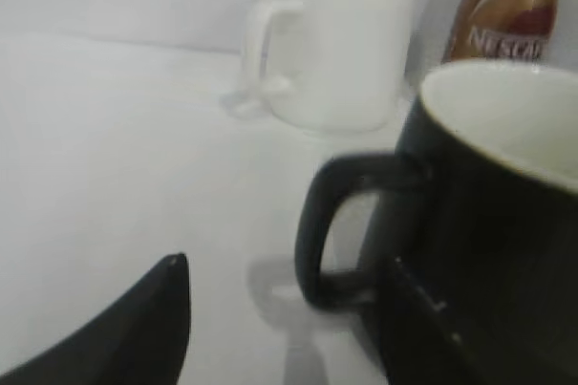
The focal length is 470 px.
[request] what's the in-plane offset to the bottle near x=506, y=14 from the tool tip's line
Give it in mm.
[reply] right: 130, then up: 54
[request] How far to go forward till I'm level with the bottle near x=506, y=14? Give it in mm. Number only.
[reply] 181
